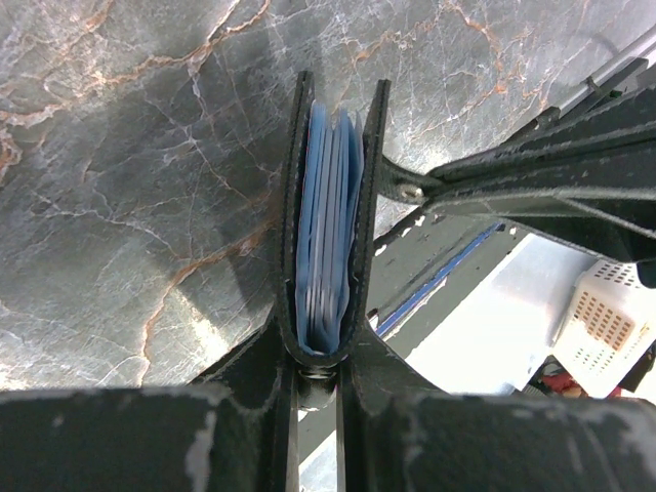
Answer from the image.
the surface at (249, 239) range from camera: 16.1 centimeters
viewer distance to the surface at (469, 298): 35.9 centimeters
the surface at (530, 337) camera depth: 61.4 centimeters
